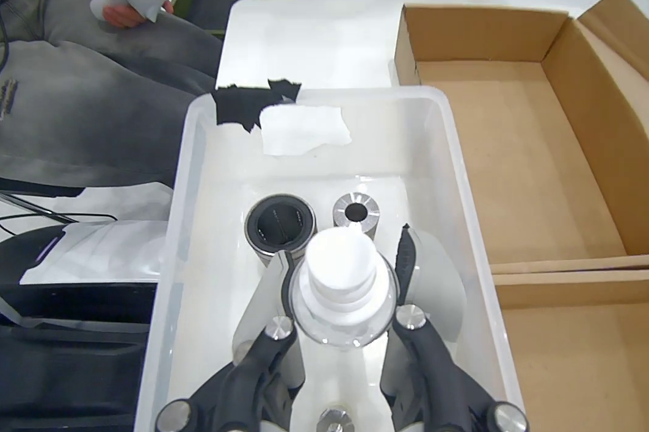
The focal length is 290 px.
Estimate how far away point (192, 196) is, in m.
0.198
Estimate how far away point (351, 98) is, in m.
0.223
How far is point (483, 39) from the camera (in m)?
0.349
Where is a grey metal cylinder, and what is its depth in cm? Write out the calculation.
Location: (353, 210)
Edges: (334, 204), (379, 220)
Apparent size = sqrt((379 - 334)**2 + (220 - 204)**2) = 48 px
Physical size ~ 3.8 cm
Distance from the camera = focal length * physical size / apparent size = 290 * 3.8 / 48 = 23.0 cm
